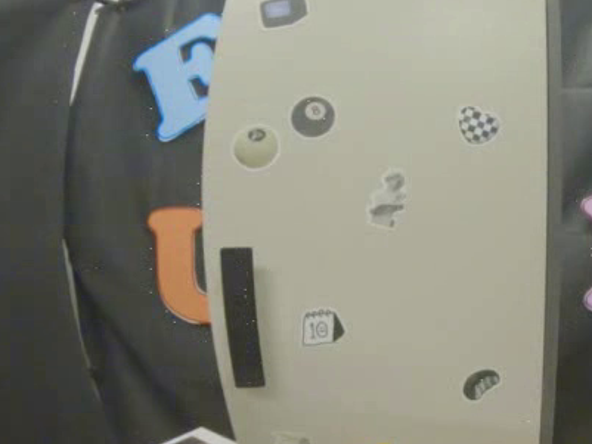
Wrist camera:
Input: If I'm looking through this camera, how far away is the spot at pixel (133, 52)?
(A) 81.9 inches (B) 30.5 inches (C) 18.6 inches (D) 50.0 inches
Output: D
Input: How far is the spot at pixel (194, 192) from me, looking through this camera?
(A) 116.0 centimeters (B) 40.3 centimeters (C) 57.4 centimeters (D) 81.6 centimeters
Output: A
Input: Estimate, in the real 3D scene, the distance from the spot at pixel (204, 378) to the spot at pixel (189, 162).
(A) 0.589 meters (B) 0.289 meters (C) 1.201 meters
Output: A
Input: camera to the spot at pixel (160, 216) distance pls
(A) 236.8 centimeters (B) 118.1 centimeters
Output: B
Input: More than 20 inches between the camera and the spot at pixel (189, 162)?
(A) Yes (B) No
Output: A
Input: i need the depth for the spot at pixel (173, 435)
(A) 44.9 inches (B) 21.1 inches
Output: A
